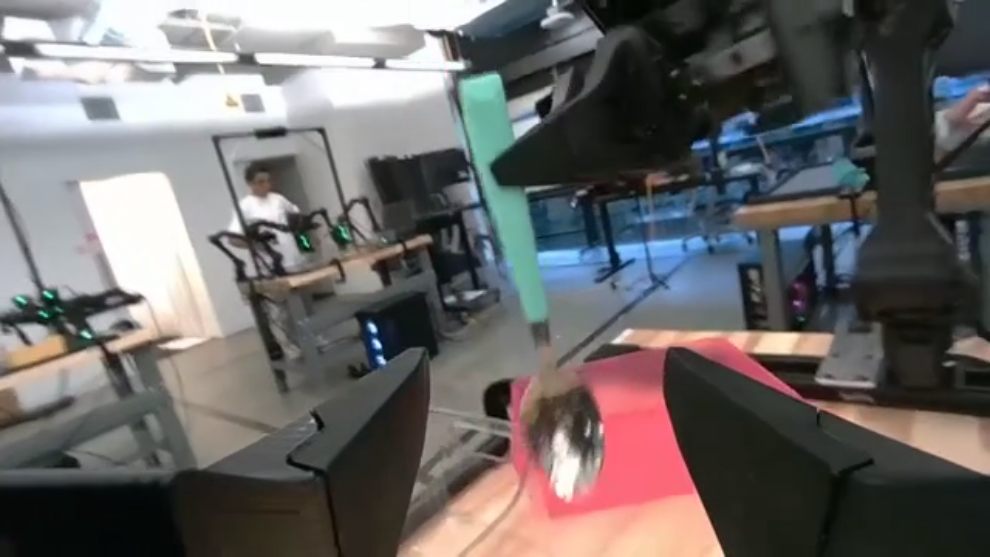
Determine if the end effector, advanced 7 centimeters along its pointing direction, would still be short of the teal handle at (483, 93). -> Yes.
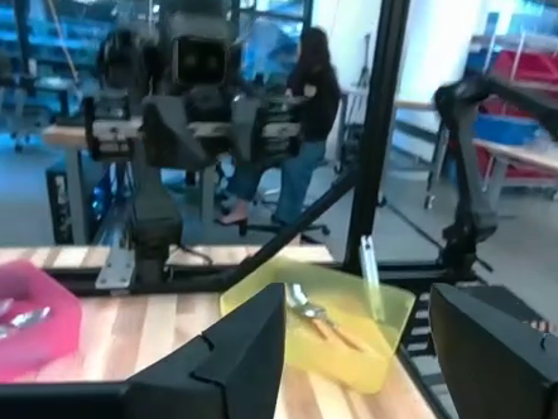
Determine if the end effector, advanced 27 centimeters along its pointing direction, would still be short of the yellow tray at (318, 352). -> Yes.
